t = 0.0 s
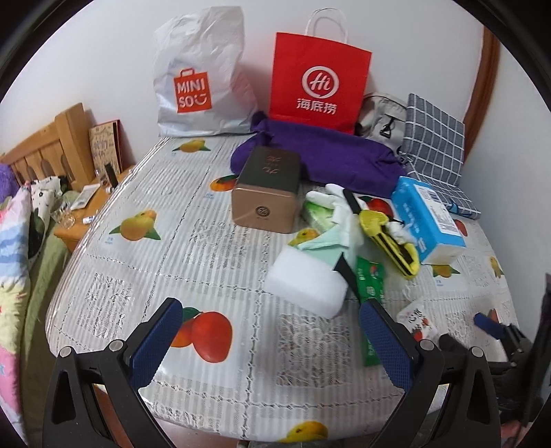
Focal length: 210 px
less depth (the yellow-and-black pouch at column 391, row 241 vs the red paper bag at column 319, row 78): the yellow-and-black pouch
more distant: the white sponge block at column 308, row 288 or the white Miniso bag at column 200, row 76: the white Miniso bag
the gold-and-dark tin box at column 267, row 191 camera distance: 23.9 centimetres
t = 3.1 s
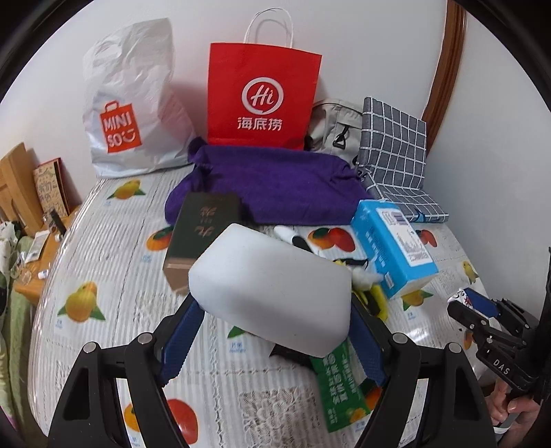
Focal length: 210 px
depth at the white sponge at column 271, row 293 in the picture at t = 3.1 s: 8.6 centimetres
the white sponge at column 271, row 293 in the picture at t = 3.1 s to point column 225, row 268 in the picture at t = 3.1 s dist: 2.3 centimetres
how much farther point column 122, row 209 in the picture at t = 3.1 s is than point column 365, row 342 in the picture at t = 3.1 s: 23.6 centimetres
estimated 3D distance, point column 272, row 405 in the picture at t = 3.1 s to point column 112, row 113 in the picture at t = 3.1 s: 48.7 centimetres
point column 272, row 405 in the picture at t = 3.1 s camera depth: 16.5 centimetres
